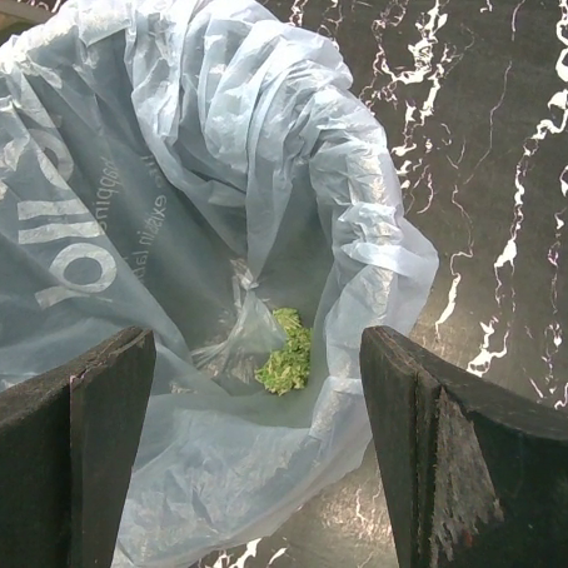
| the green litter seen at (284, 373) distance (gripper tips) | 0.292 metres |
